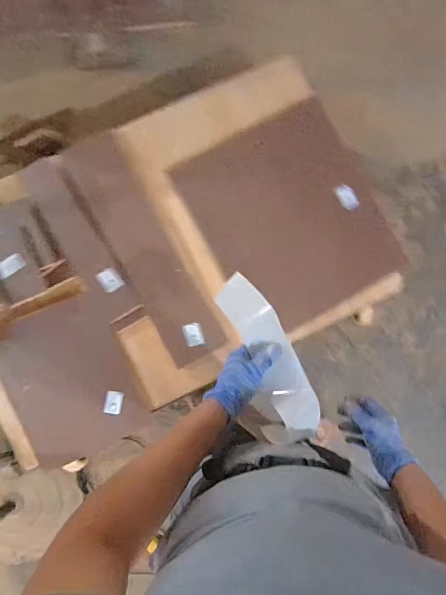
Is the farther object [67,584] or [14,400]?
[14,400]

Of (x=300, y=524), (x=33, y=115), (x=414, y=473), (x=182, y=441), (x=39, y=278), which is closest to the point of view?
(x=300, y=524)

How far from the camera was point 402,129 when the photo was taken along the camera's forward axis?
1613 millimetres

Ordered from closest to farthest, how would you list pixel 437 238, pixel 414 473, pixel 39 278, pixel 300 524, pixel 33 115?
pixel 300 524
pixel 414 473
pixel 39 278
pixel 437 238
pixel 33 115

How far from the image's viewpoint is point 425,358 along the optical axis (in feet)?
4.012

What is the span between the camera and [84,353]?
1146 mm

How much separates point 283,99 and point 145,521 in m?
1.178

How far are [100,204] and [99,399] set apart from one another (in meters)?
0.537

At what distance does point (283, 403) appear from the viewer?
0.505m

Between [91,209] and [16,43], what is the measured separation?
0.613 meters

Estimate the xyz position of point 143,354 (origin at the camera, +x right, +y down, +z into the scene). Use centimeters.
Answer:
(-21.0, 16.4, 109.4)

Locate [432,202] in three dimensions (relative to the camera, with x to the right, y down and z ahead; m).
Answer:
(0.729, -0.319, 1.347)

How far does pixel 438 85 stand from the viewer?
1539 millimetres

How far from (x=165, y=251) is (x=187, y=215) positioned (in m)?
0.118

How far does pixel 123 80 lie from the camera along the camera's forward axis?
1.556 metres

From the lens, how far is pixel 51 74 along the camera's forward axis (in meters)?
1.467

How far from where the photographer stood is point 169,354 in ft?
3.512

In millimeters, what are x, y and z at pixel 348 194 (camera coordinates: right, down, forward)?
(346, -270, 1090)

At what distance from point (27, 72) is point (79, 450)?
1.177m

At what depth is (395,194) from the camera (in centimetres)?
141.7

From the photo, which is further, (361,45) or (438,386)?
(361,45)

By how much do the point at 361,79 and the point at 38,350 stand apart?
4.875 feet

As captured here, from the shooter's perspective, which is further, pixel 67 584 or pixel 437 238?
pixel 437 238
